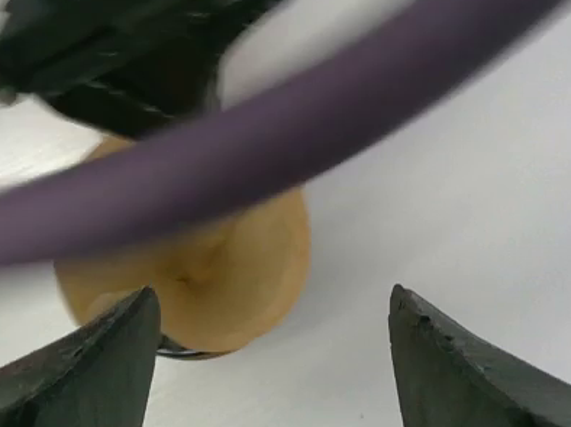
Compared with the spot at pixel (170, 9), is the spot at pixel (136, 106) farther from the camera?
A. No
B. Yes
B.
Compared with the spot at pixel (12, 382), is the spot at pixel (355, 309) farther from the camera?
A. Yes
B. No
A.
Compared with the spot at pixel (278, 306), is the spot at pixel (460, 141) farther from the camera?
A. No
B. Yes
B.
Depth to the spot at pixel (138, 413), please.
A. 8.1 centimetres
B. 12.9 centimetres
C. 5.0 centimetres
B.
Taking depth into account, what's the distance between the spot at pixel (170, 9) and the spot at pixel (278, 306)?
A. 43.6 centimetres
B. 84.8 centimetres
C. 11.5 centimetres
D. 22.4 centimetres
C.
